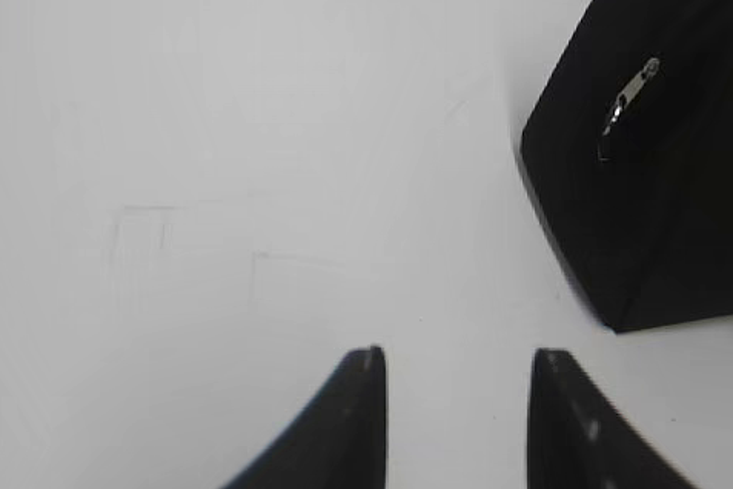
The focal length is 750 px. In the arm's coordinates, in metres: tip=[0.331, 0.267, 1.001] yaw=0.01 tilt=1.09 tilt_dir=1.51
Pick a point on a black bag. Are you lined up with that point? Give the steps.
Black bag: pixel (690, 163)
Where the gripper would land if it went straight down: below the image
Error right in the image ≈ 0.127 m
Error up in the image ≈ 0.194 m
Image right, in the arm's axes = (cos(yaw), sin(yaw)) = (cos(0.01), sin(0.01)) = (1.000, 0.010)
Image up, in the arm's axes = (-sin(yaw), cos(yaw)) = (-0.010, 1.000)
Move = error right * image right + error up * image up = 0.127 * (1.000, 0.010) + 0.194 * (-0.010, 1.000) = (0.125, 0.195) m
Target = tip + move = (0.331, 0.267) + (0.125, 0.195) = (0.456, 0.462) m
Distance to move = sqrt(0.125^2 + 0.195^2) = 0.232 m
Lined up (within 0.02 m)? 0.232 >= 0.02, so no
